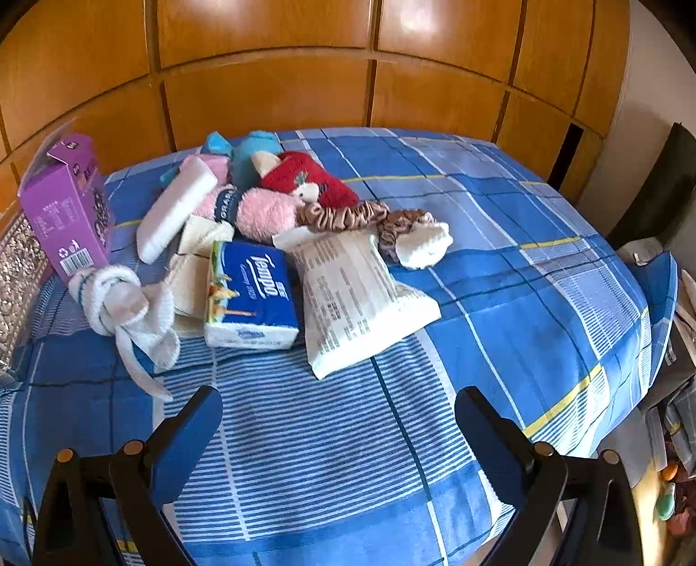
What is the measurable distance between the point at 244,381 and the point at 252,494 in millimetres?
67

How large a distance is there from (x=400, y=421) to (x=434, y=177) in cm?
33.1

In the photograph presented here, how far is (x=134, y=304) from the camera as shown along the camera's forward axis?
135 millimetres

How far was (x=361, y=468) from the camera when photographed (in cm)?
12.5

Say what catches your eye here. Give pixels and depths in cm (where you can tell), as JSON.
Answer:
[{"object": "red knit toy", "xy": [307, 180], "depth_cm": 25.4}, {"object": "cream wipes packet", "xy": [362, 300], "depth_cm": 16.4}, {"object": "dark chair", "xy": [657, 189]}, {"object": "teal plush", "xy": [252, 155], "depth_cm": 24.0}, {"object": "blue checked cloth", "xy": [505, 268], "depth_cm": 24.9}, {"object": "blue Tempo tissue pack", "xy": [248, 300], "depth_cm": 15.6}]

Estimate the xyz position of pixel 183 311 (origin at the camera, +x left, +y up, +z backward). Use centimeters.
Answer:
(10.3, -1.6, -15.5)

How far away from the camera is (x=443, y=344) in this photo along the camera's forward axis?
18.1cm

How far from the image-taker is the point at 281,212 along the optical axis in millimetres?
222

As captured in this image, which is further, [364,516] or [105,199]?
[105,199]

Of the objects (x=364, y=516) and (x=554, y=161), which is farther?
(x=554, y=161)

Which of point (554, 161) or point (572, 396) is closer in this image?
point (572, 396)

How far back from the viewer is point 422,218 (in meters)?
0.209

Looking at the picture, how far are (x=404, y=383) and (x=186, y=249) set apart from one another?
0.191 m

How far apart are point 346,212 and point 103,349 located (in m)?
0.219

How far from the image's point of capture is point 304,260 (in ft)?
0.613

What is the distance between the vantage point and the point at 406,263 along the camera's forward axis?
0.202 metres

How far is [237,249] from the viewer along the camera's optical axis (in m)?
0.183

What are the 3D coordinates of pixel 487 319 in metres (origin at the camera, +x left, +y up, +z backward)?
(-0.109, -0.026, -0.199)
